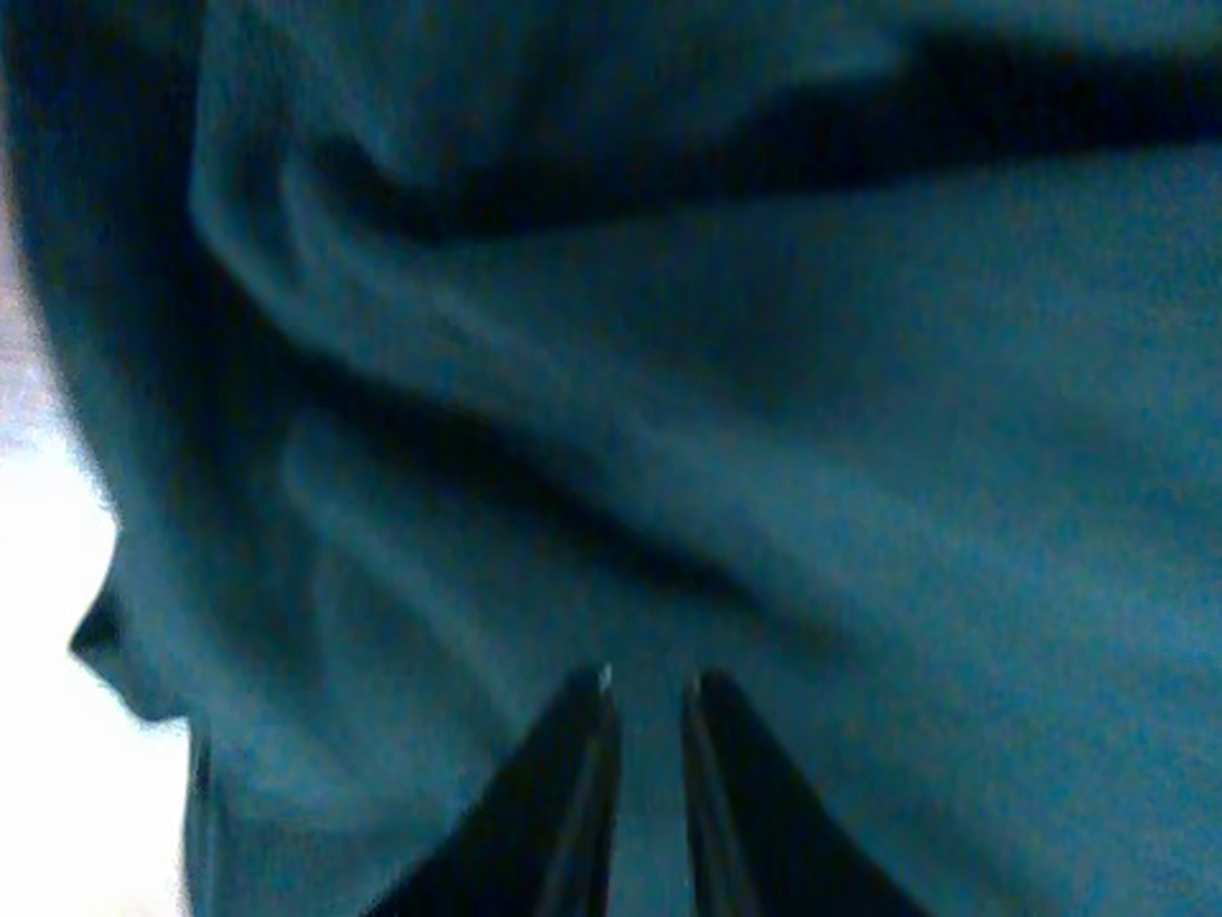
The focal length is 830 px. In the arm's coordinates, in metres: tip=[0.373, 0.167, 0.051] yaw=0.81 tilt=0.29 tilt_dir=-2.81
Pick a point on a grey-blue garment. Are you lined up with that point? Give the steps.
Grey-blue garment: pixel (849, 347)
Where the gripper would land: (727, 568)
Offset right in the image ≈ 0.018 m
Offset up in the image ≈ 0.041 m
Image right, in the arm's axes = (cos(yaw), sin(yaw)) = (cos(0.81), sin(0.81)) = (0.689, 0.724)
Image up, in the arm's axes = (-sin(yaw), cos(yaw)) = (-0.724, 0.689)
Move = offset right × image right + offset up × image up = 0.018 × (0.689, 0.724) + 0.041 × (-0.724, 0.689) = (-0.017, 0.041) m
Goal = tip + move = (0.373, 0.167) + (-0.017, 0.041) = (0.356, 0.208) m
Distance to move = √((-0.017)² + 0.041²) = 0.044 m
Lined up (within 0.02 m)? 0.044 ≥ 0.02, so no
